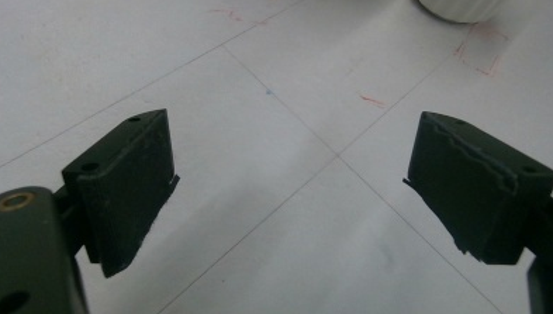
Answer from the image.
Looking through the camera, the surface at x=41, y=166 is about 13 centimeters away.
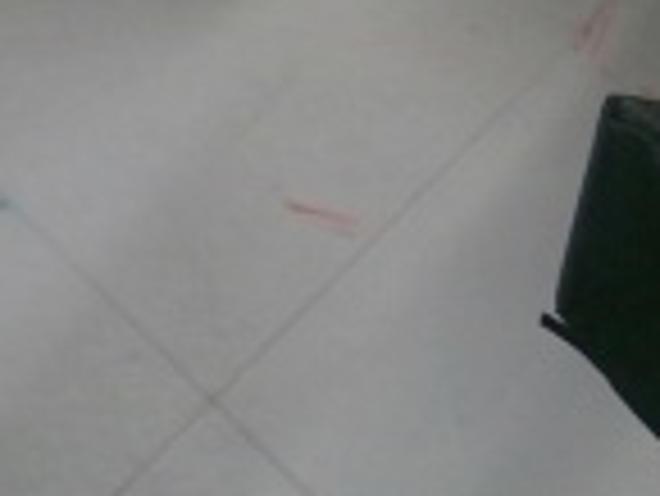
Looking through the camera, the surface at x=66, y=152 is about 18 centimeters away.
